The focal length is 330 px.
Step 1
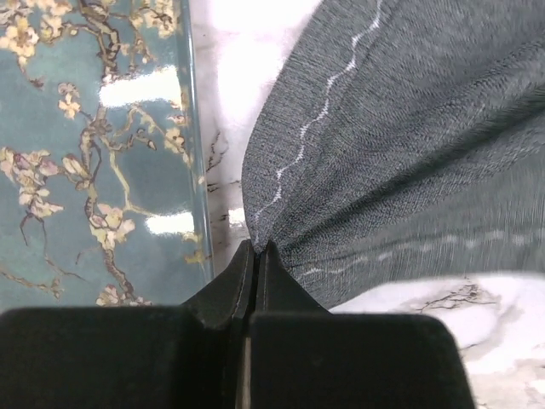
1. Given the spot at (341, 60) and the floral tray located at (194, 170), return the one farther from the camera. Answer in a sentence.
Of the spot at (341, 60) and the floral tray located at (194, 170), the more distant from the viewpoint is the floral tray located at (194, 170).
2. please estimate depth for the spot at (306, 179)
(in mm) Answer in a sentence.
The distance between the lens and the spot at (306, 179) is 142 mm.
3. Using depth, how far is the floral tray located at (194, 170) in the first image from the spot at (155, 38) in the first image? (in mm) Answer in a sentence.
The estimated distance from the spot at (155, 38) in the first image to the floral tray located at (194, 170) in the first image is 60 mm.
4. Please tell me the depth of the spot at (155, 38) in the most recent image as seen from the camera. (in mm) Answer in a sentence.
The range from the camera to the spot at (155, 38) in the most recent image is 145 mm.
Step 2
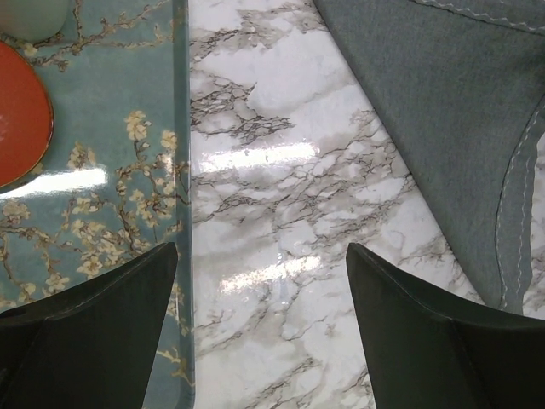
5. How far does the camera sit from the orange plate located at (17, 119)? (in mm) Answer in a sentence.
The photo places the orange plate located at (17, 119) at a depth of 239 mm.
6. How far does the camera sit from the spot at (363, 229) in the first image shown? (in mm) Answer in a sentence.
Measured from the camera, the spot at (363, 229) in the first image shown is 147 mm away.
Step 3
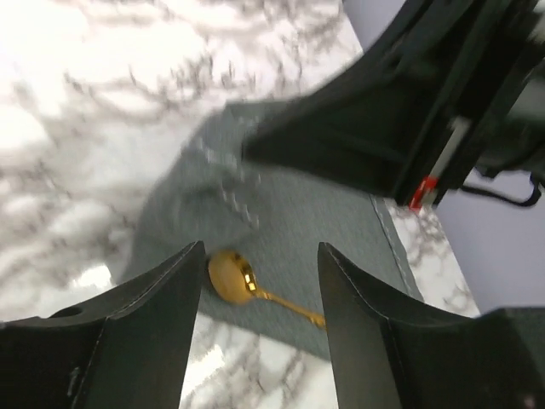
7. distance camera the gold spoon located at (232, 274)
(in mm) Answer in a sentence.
From the viewpoint of this photo, the gold spoon located at (232, 274) is 284 mm away.
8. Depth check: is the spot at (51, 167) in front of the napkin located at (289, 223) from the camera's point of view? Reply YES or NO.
YES
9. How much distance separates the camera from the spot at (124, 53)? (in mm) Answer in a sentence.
The spot at (124, 53) sits 302 mm from the camera.
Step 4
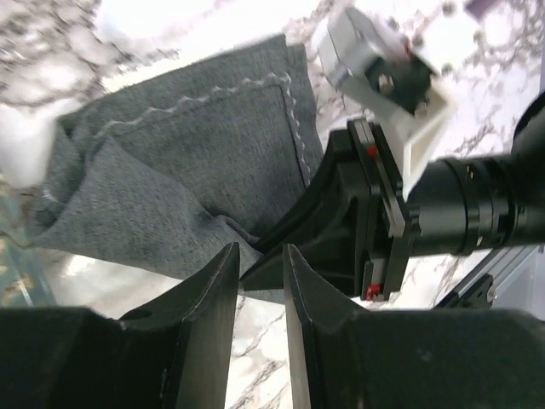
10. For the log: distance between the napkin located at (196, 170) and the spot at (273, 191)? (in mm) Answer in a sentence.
The distance separating the napkin located at (196, 170) and the spot at (273, 191) is roughly 67 mm.
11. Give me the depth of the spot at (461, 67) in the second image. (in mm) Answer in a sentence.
The distance from the camera to the spot at (461, 67) in the second image is 446 mm.
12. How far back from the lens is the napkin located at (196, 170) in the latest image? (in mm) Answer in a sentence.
The range from the camera to the napkin located at (196, 170) in the latest image is 227 mm.
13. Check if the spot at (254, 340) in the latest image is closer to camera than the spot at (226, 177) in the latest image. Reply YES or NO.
NO
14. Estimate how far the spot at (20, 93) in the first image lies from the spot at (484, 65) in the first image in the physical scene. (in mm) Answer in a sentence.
The vector from the spot at (484, 65) in the first image to the spot at (20, 93) in the first image has a length of 203 mm.
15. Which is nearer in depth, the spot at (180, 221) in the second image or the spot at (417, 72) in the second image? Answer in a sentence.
Of the spot at (417, 72) in the second image and the spot at (180, 221) in the second image, the one nearer the lens is the spot at (180, 221) in the second image.
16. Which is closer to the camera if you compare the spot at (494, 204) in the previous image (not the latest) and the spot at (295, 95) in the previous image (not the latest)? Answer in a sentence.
Out of the spot at (494, 204) in the previous image (not the latest) and the spot at (295, 95) in the previous image (not the latest), closest to the camera is the spot at (295, 95) in the previous image (not the latest).
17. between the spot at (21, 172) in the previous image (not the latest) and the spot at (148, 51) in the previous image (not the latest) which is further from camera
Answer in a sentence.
As for the spot at (21, 172) in the previous image (not the latest) and the spot at (148, 51) in the previous image (not the latest), the farther away is the spot at (148, 51) in the previous image (not the latest).
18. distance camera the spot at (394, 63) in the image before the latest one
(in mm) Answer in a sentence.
The distance between the camera and the spot at (394, 63) in the image before the latest one comes out to 143 mm.
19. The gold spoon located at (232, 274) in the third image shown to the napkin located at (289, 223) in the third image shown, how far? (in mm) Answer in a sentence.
The vector from the gold spoon located at (232, 274) in the third image shown to the napkin located at (289, 223) in the third image shown has a length of 107 mm.
